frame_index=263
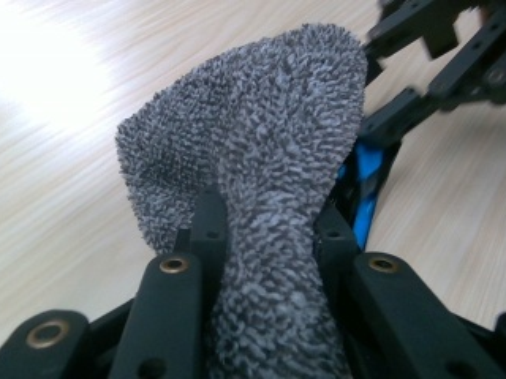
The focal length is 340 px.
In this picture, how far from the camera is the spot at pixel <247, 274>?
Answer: about 0.074 m
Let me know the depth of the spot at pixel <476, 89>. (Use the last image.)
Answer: about 0.170 m
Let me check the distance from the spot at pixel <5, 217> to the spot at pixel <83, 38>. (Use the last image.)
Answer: about 0.186 m
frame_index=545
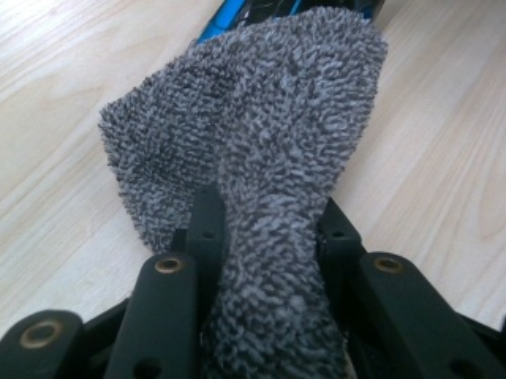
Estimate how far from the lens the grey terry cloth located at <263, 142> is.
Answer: about 0.083 m
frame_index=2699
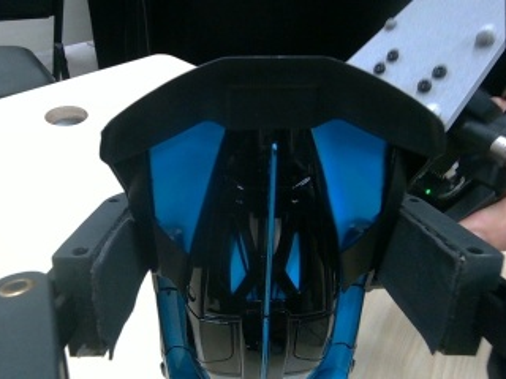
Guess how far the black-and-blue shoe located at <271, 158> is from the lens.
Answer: about 0.076 m
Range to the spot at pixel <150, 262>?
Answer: about 0.088 m
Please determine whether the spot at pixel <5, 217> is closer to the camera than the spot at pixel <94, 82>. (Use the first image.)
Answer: yes
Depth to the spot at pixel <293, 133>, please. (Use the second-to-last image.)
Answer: about 0.083 m
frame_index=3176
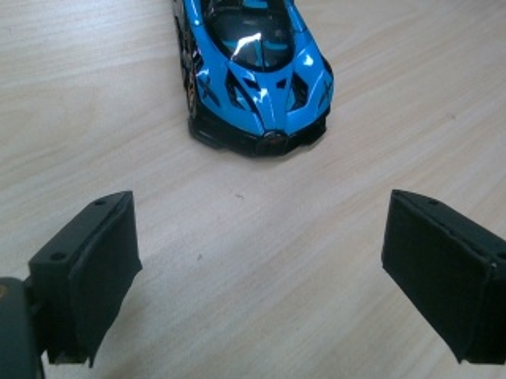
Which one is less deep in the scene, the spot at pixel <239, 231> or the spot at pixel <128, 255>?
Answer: the spot at pixel <128, 255>
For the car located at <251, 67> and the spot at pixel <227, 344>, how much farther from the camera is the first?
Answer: about 0.038 m
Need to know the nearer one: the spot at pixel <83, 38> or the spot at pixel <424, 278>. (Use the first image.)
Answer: the spot at pixel <424, 278>
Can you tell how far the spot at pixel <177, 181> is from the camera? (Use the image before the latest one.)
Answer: about 0.077 m
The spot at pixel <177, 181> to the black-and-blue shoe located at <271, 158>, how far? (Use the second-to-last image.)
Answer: about 0.022 m
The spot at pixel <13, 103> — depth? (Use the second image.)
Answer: about 0.142 m
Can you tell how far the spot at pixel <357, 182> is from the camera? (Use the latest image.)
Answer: about 0.167 m
